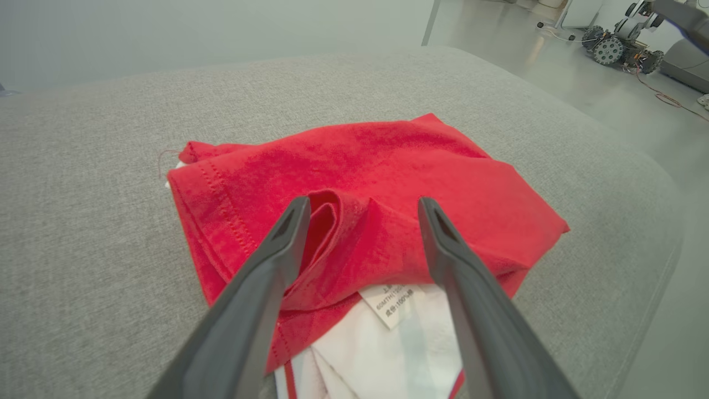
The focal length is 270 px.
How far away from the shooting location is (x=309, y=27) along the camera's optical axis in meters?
0.586

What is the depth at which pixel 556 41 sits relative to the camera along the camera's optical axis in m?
2.454

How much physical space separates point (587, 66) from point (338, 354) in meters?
2.851

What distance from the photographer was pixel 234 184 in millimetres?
120

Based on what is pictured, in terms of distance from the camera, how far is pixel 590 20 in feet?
8.277

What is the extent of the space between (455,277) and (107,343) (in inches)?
5.50

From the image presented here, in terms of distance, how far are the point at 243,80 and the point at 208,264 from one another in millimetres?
226

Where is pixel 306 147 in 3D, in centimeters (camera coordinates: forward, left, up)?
(13.9, 2.4, 2.2)

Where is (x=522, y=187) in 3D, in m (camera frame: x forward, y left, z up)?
(0.173, -0.111, 0.002)

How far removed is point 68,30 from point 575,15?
362.3cm

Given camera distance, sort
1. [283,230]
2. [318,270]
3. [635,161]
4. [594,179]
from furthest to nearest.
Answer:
[635,161] > [594,179] > [318,270] > [283,230]

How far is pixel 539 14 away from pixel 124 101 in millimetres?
4547

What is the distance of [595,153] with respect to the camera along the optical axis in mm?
297

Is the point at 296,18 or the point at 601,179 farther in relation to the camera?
the point at 296,18

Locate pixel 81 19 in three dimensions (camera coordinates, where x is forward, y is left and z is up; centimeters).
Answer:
(39.2, 42.6, 26.8)

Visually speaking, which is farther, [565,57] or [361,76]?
[565,57]

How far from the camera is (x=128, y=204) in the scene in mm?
147

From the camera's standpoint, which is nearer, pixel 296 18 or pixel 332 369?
pixel 332 369

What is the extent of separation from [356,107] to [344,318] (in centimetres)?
19.5

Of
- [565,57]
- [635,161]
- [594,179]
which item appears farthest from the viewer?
[565,57]

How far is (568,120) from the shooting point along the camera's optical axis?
34.3 cm

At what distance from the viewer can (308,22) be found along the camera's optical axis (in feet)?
1.898

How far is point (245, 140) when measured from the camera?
0.657 ft
